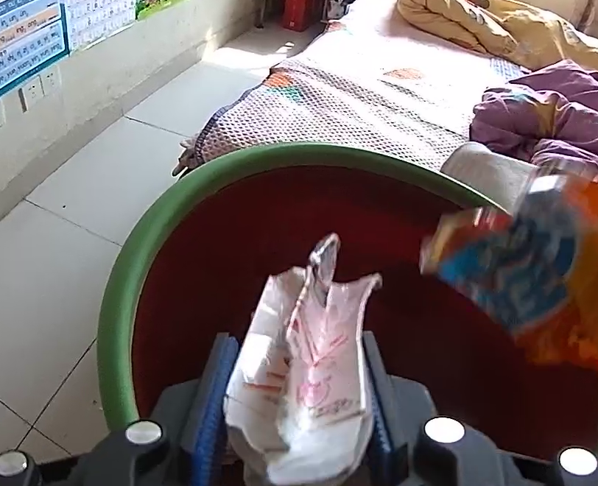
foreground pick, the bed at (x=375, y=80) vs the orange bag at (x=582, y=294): The orange bag.
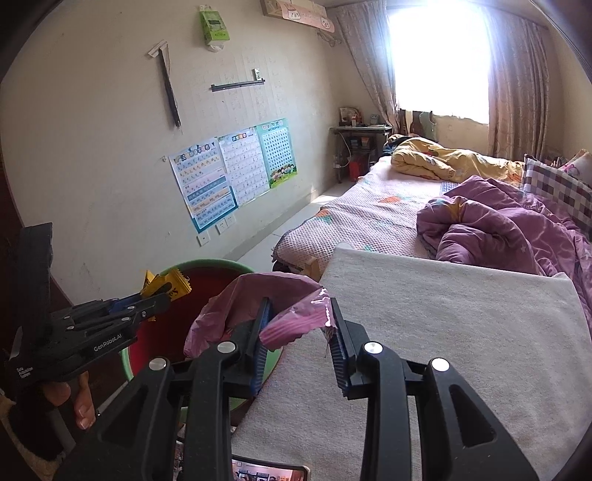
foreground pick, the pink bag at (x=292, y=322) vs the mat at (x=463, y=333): The pink bag.
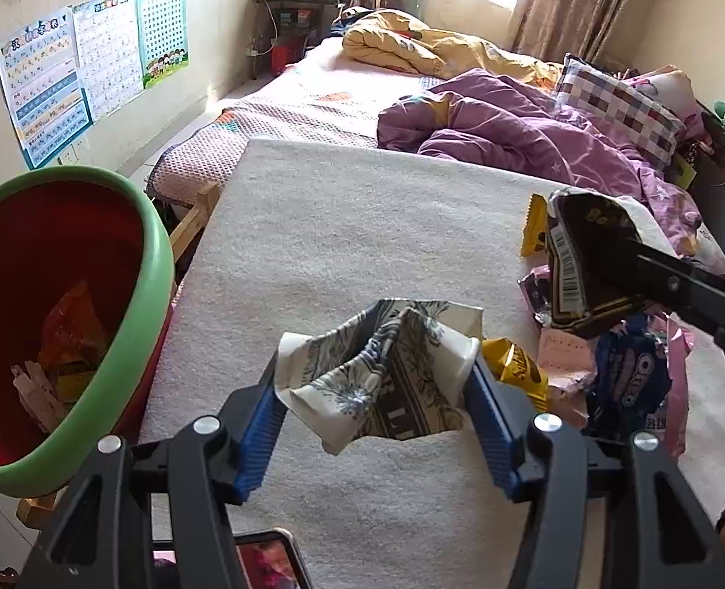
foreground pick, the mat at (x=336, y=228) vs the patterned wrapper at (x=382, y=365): The patterned wrapper.
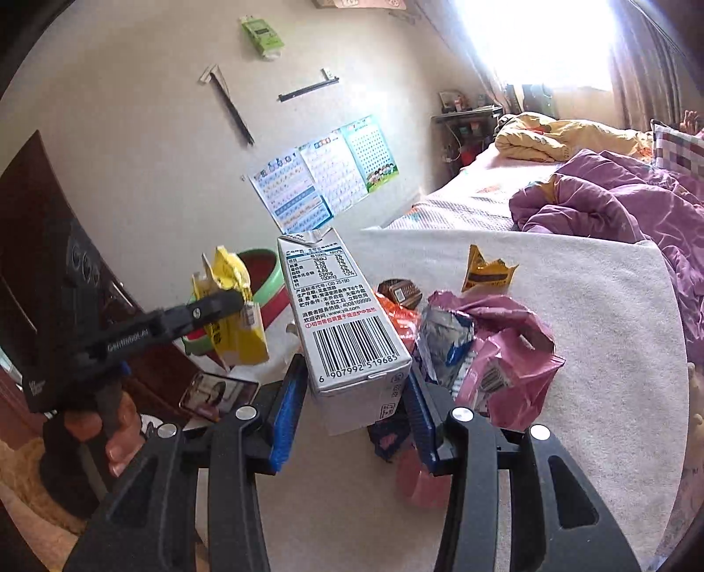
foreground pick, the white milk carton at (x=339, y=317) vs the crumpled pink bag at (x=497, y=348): The white milk carton.
